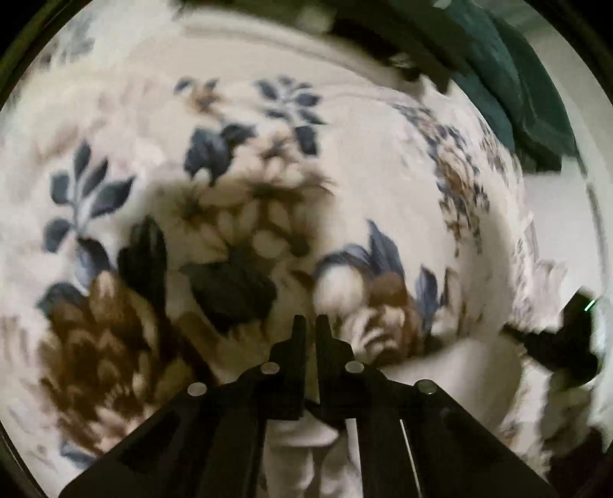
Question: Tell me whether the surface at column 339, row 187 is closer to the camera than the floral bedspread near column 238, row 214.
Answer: No

